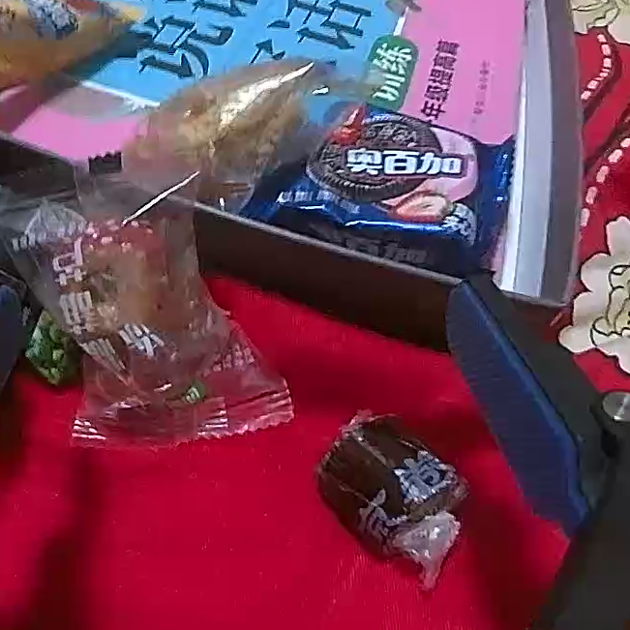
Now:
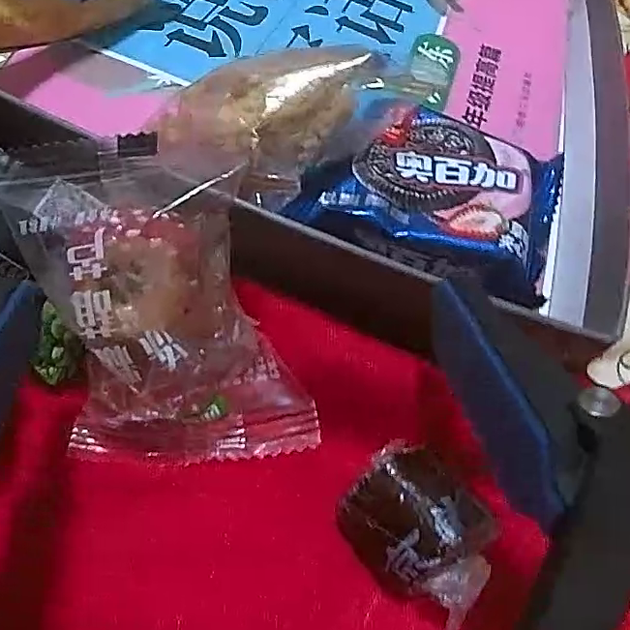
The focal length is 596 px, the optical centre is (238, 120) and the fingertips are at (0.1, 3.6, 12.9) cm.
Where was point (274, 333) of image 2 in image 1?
[246, 322]
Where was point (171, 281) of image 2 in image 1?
[142, 280]
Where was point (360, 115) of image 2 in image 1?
[314, 120]
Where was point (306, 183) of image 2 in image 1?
[262, 185]
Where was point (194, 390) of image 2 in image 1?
[177, 378]
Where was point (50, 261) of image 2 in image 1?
[40, 271]
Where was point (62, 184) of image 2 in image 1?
[48, 204]
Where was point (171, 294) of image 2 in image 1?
[144, 292]
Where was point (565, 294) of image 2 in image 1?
[523, 268]
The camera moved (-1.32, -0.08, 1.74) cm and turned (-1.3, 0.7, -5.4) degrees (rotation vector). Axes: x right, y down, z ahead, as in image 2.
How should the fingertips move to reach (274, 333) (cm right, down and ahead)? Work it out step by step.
In image 1: (246, 322)
Lens distortion: small
With the camera's turn undone = (246, 322) rotated by (1.3, -0.7, 5.4) degrees = (220, 307)
Shift in x = 220 − 274 = -54 px
Pixels from centre = 220 − 238 = -18 px
Depth = (focal length × move right − pixels from centre × move ahead) ÷ shift = (596 × (-1.32) − (-18) × 1.74) ÷ (-54) = (-786.72 − (-31.32)) ÷ (-54) = -755.4 ÷ (-54) = 14.0 cm
Right of the camera ≈ 0.9 cm
Down from the camera ≈ 5.2 cm
Offset = (right, down, depth) − fingertips = (0.9, 5.2, 14.0) − (0.1, 3.6, 12.9) = (0.8, 1.6, 1.1) cm
Between the fingers? maybe
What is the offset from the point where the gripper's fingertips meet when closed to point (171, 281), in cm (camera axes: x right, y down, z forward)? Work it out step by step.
In image 1: (142, 280)
Lens distortion: small
With the camera's turn undone = (142, 280) rotated by (1.3, -0.7, 5.4) degrees = (121, 256)
Shift in x = 121 − 171 = -50 px
Pixels from centre = 121 − 238 = -117 px
Depth = (focal length × move right − pixels from centre × move ahead) ÷ shift = (596 × (-1.32) − (-117) × 1.74) ÷ (-50) = (-786.72 − (-203.58)) ÷ (-50) = -583.14 ÷ (-50) = 11.7 cm
Right of the camera = (x − centre x) × depth ÷ focal length = (171 − 238) × 11.7 ÷ 596 = -1.3 cm
Down from the camera = (y − centre y) × depth ÷ focal length = (281 − 120) × 11.7 ÷ 596 = 3.2 cm
Offset = (right, down, depth) − fingertips = (-1.3, 3.2, 11.7) − (0.1, 3.6, 12.9) = (-1.4, -0.4, -1.2) cm
Between the fingers? yes
